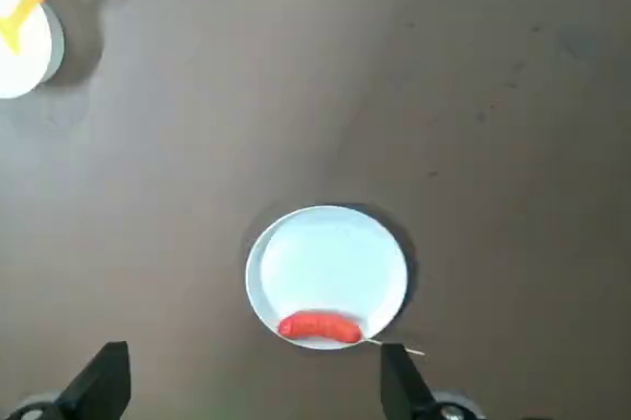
> From fingertips to the plate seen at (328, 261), what's the distance?
A. 72.1 cm
B. 34.6 cm
C. 16.6 cm
D. 150.1 cm
B
> Q: how far are the fingertips from the sausage?
A. 22.8 cm
B. 35.7 cm
B
